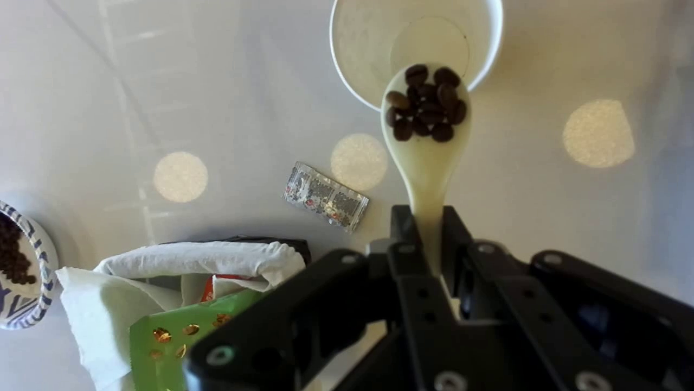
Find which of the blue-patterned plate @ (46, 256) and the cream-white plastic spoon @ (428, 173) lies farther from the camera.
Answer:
blue-patterned plate
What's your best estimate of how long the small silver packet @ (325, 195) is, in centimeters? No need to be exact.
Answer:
8
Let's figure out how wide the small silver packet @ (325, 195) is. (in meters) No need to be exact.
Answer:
0.03
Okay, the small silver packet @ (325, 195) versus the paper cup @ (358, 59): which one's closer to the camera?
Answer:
paper cup
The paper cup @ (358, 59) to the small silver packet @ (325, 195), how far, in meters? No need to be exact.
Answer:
0.14
